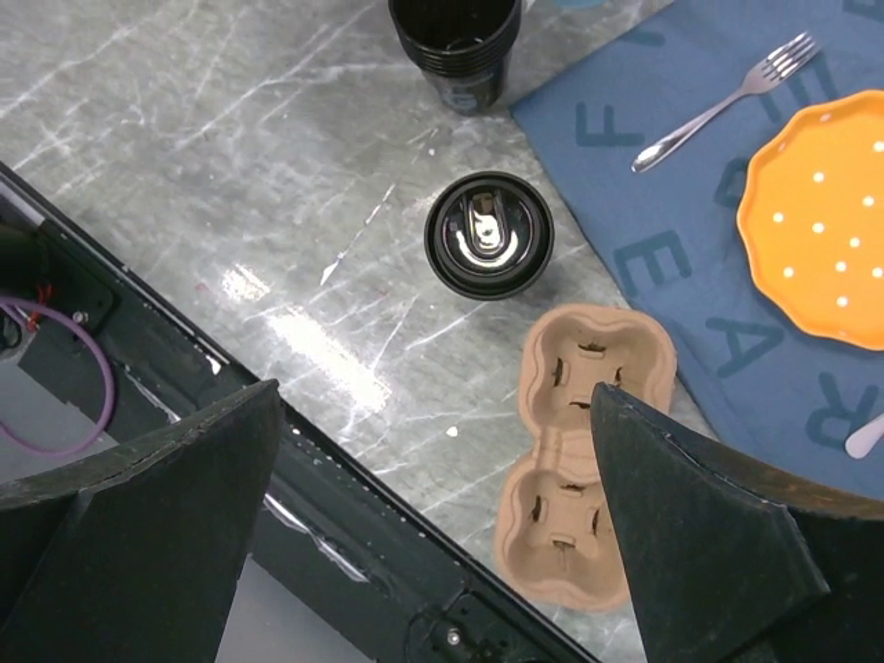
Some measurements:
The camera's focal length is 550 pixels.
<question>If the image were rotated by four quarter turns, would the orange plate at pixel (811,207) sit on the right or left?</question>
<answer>right</answer>
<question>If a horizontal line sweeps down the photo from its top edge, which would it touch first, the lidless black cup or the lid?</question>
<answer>the lidless black cup</answer>
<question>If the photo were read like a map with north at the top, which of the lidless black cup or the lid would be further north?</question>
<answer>the lidless black cup</answer>
